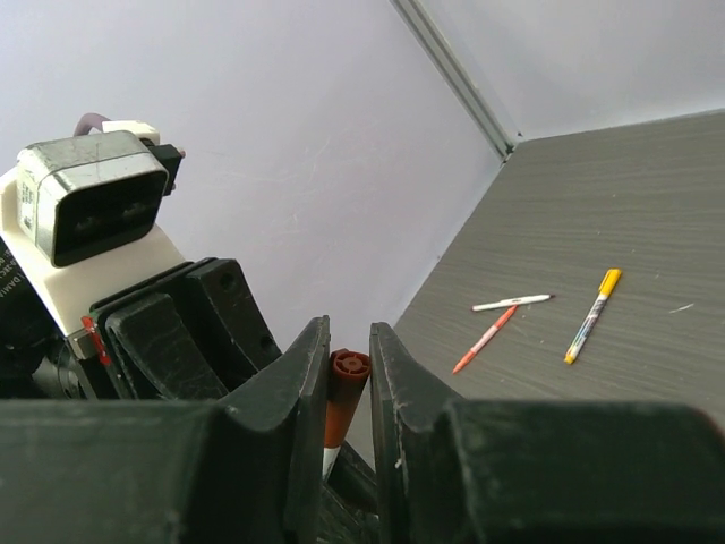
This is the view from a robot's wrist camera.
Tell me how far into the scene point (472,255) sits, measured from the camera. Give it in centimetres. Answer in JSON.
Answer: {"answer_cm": 78.1}
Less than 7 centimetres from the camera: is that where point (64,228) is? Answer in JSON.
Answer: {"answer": false}
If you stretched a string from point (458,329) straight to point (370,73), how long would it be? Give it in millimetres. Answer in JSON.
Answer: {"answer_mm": 483}
